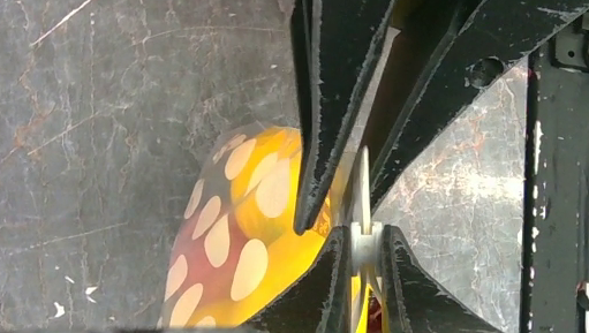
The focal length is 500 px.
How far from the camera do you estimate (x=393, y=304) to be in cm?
8.6

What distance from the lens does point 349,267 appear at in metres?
0.106

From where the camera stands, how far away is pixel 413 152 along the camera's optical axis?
5.35 inches

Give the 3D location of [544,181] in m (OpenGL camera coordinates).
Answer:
(0.209, -0.012, -0.391)

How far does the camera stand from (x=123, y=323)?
39.0 cm

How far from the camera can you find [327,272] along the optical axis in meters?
0.104

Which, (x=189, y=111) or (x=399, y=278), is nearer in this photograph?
(x=399, y=278)

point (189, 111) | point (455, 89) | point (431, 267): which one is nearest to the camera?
point (455, 89)

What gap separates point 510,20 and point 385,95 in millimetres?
47

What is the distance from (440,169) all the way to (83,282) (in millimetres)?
288

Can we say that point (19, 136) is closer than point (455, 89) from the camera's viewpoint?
No

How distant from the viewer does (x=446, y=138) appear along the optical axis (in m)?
0.403

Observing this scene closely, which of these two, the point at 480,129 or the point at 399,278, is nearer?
the point at 399,278

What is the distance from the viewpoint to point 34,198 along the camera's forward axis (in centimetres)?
41.1

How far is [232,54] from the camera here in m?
0.425

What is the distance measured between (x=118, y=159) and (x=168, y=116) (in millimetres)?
51

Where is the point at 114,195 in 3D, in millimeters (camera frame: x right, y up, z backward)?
(-136, -22, -408)

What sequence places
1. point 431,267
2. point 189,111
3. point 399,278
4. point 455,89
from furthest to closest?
point 189,111 → point 431,267 → point 455,89 → point 399,278

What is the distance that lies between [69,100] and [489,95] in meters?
0.341

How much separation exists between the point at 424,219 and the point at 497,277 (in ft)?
0.246

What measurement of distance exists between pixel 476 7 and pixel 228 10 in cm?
35.8

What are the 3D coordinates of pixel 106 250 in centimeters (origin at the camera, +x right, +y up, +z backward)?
(-13.9, -6.4, -40.1)

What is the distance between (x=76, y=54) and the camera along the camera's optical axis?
1.415 feet
